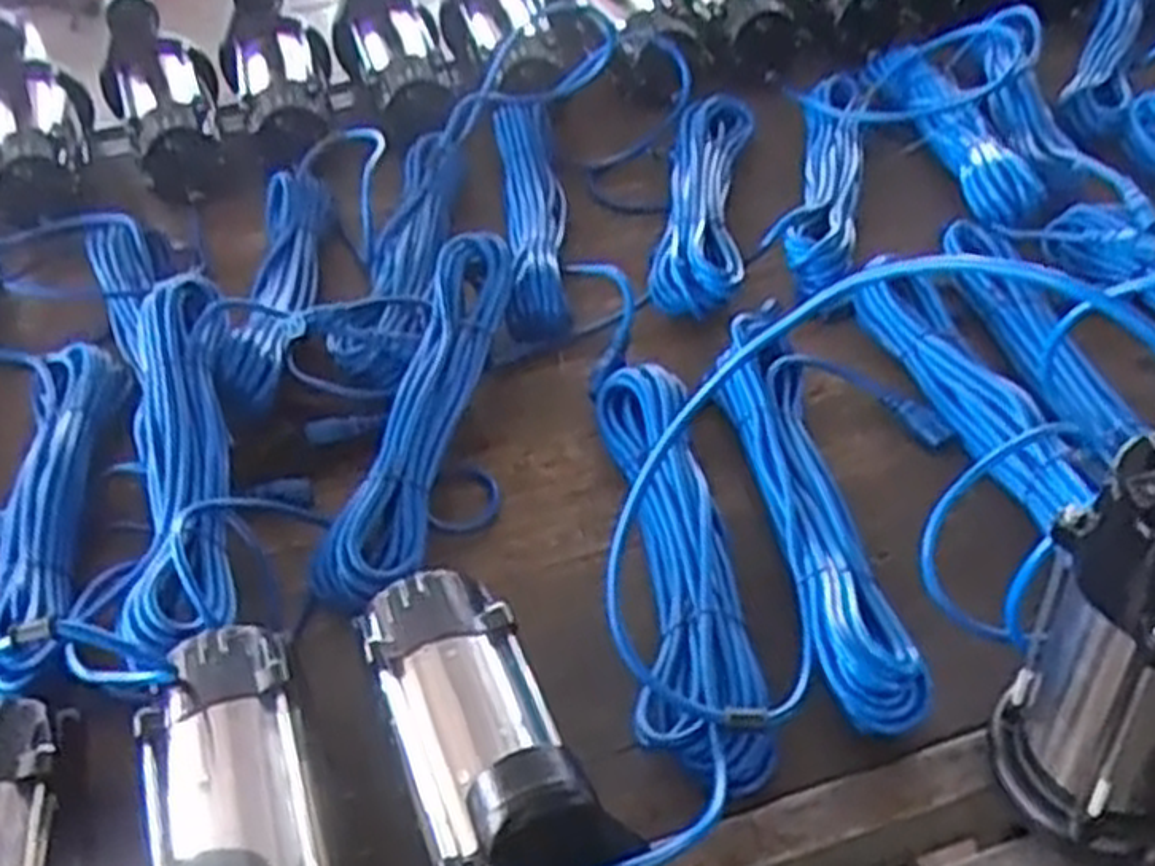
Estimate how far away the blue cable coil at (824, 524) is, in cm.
78.6
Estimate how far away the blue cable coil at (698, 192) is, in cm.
107.5
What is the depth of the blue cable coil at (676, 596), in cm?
77.2
